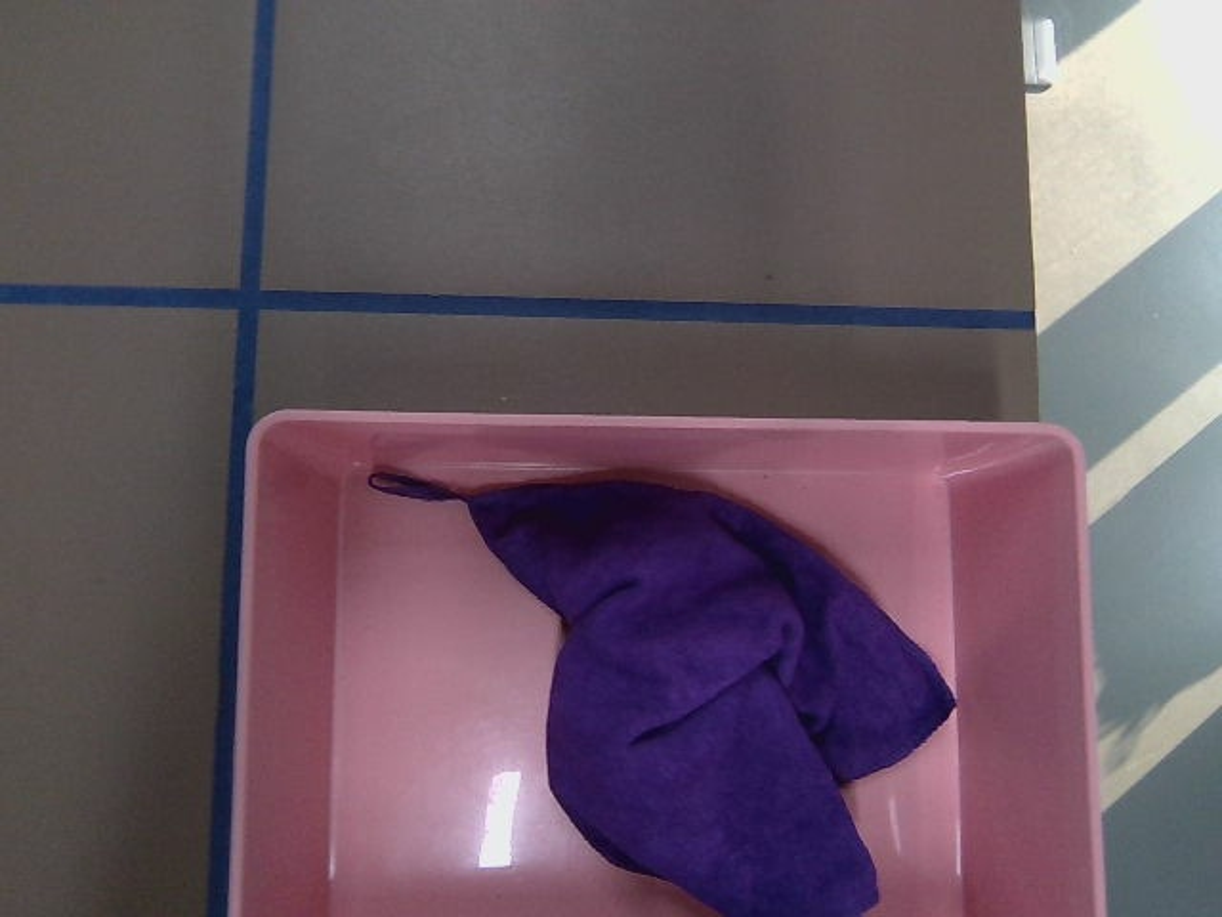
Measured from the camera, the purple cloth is thirty-eight centimetres away.
